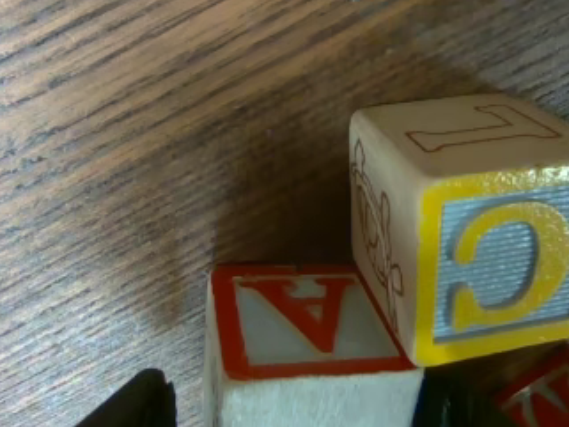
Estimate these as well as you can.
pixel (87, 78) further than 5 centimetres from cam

yes

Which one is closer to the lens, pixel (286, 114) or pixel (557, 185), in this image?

pixel (557, 185)

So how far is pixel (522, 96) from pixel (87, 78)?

7.1 centimetres

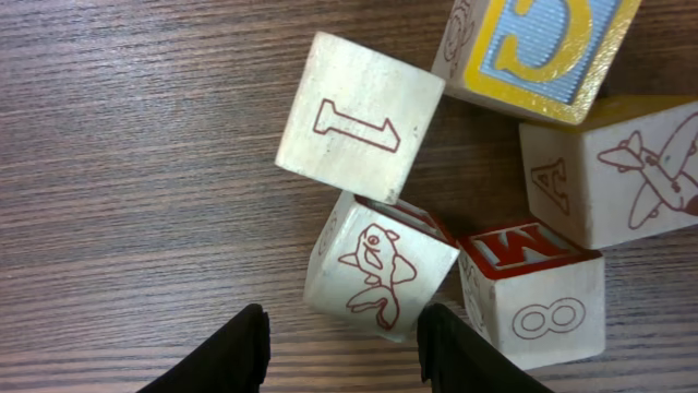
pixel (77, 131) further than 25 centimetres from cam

no

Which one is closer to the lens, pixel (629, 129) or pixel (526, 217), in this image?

pixel (629, 129)

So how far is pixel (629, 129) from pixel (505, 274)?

4.3 centimetres

